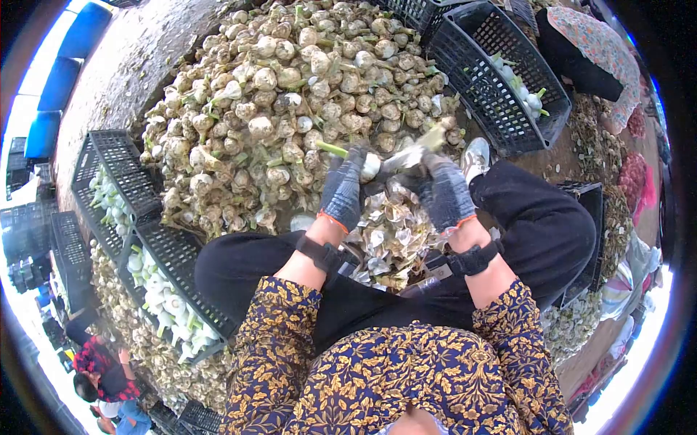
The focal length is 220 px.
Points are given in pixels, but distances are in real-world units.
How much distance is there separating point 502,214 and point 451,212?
0.749ft

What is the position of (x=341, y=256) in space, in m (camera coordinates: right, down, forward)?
(0.008, 0.060, 0.336)

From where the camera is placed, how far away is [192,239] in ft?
2.10

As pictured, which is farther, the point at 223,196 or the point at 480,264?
the point at 223,196

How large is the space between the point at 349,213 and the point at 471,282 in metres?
0.20

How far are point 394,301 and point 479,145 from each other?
51.6 centimetres

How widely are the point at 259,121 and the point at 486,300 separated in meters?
0.54

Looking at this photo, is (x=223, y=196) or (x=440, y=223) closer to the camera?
(x=440, y=223)

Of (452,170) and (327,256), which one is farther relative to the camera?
(327,256)

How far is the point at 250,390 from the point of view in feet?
0.56

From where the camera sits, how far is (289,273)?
0.29m

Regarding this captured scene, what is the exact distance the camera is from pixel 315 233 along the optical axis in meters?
0.30

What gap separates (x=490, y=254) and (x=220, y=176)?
591 mm

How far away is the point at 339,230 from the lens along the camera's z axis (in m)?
0.30

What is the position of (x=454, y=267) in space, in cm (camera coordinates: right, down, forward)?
(16.6, 7.1, 27.6)

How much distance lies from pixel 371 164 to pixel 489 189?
0.33 m

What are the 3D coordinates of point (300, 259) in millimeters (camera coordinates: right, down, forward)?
(-48, 57, 290)

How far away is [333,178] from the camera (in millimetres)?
303

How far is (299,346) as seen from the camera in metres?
0.28

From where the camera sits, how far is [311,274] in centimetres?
28.6

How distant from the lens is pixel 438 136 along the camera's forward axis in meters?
0.28
